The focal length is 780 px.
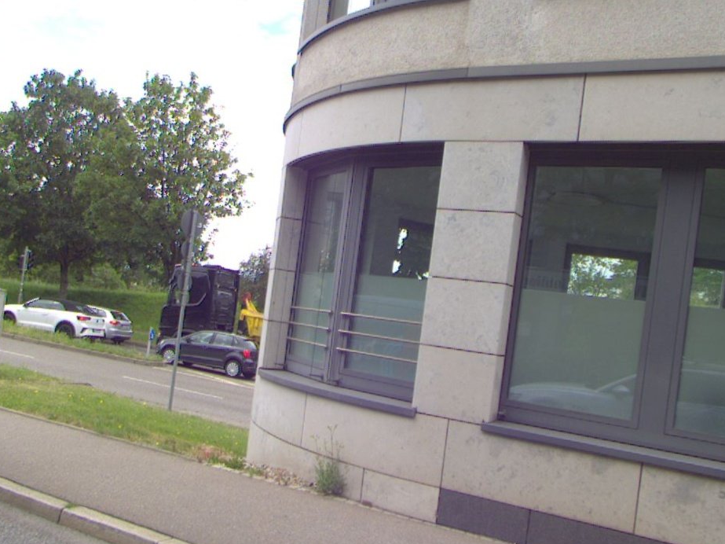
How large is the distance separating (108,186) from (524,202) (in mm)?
28497

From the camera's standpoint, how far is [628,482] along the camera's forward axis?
5167mm

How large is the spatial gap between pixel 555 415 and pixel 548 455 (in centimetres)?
32

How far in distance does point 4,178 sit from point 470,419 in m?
41.2

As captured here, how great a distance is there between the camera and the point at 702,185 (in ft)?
17.6

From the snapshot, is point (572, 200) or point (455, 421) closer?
point (455, 421)

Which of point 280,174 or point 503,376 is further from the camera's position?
point 280,174

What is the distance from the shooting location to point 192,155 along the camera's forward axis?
33.8 metres

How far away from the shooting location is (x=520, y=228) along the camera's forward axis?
5.80 meters

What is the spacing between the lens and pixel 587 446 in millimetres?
5274

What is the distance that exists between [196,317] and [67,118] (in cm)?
2138

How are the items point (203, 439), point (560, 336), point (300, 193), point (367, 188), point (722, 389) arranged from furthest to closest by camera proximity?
point (203, 439) → point (300, 193) → point (367, 188) → point (560, 336) → point (722, 389)

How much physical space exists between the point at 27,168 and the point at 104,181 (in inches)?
316

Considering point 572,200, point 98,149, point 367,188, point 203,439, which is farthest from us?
point 98,149

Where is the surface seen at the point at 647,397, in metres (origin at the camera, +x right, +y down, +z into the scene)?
(1.92, 0.82, 5.35)

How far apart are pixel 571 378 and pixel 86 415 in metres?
5.36

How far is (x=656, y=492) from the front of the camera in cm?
508

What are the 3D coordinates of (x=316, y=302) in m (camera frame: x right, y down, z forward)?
(-0.48, 0.30, 7.87)

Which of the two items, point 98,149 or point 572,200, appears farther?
point 98,149

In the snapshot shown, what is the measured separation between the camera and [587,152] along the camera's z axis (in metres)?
5.71

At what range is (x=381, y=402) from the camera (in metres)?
6.11

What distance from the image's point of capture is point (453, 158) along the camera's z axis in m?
5.93

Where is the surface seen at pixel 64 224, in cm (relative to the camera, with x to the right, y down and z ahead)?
(-1549, -236, 3940)
